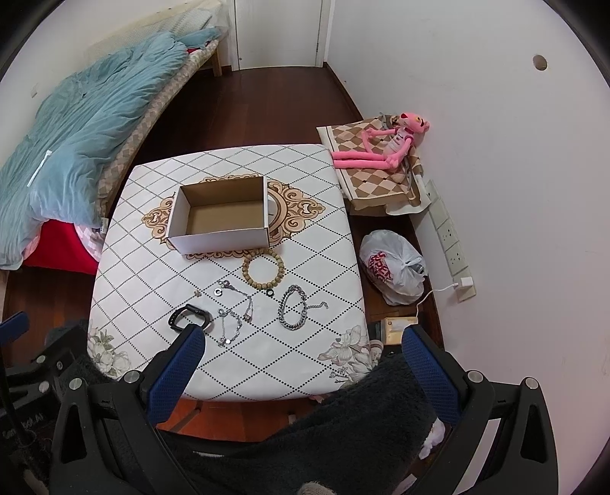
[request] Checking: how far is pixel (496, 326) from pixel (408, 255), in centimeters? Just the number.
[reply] 39.2
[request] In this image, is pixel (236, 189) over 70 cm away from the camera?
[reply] no
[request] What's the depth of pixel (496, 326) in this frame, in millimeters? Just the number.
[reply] 475
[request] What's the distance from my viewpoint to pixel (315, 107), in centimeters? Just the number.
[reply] 143.9
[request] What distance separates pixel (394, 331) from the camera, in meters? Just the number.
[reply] 0.727
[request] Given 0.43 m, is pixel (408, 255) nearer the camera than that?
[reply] no
